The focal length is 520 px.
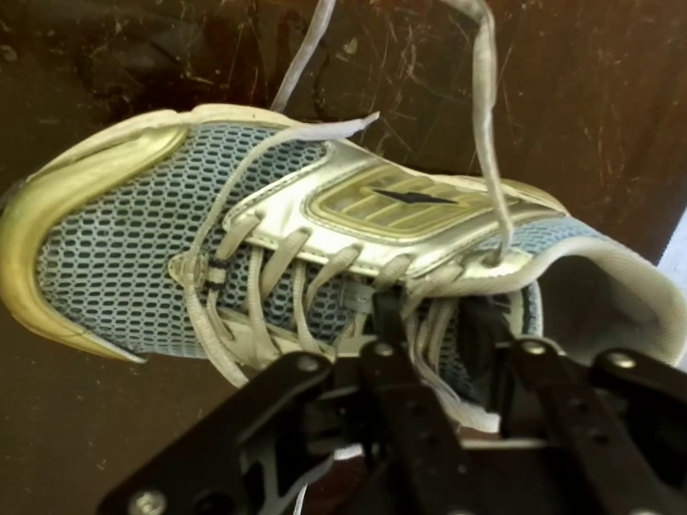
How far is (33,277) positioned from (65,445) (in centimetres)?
12.8

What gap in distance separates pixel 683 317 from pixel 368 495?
0.177m

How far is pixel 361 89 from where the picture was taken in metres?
0.246

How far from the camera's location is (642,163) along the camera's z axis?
303mm

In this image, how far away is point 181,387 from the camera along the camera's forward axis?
268mm

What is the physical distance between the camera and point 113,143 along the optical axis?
17.9cm

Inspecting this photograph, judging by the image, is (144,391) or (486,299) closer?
(486,299)

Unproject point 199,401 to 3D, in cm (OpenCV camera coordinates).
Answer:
(-7.5, 7.6, 27.3)

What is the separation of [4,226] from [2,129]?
0.216 feet

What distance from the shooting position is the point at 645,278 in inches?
7.99

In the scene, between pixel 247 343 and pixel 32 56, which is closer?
pixel 247 343

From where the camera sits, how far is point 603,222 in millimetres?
308

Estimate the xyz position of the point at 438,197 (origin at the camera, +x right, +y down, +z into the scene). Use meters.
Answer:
(0.036, -0.023, 0.199)

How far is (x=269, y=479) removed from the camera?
0.101 meters

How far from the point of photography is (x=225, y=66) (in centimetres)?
22.7

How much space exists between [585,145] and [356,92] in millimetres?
134

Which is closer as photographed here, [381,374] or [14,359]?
[381,374]
